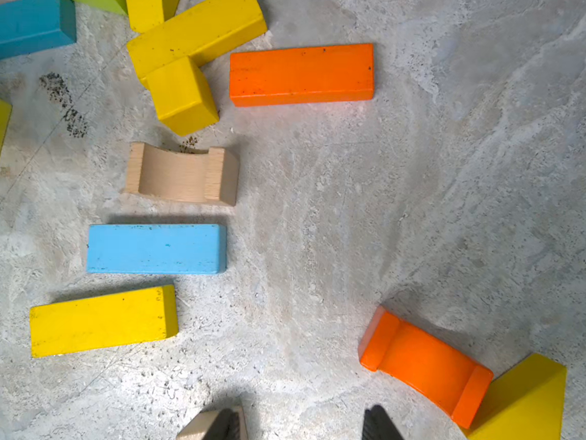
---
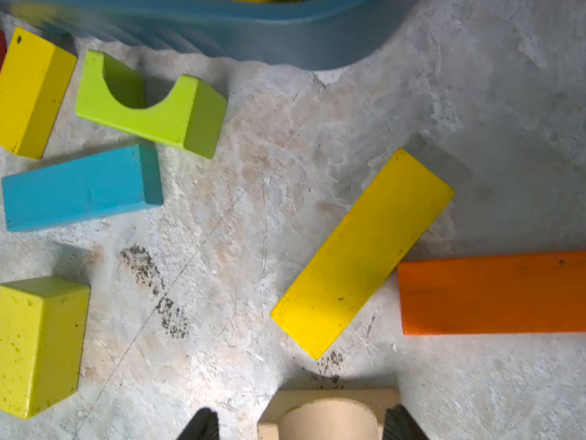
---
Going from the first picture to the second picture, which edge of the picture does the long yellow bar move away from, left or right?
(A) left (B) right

(A) left

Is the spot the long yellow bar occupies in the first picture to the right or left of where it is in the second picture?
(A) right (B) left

(B) left

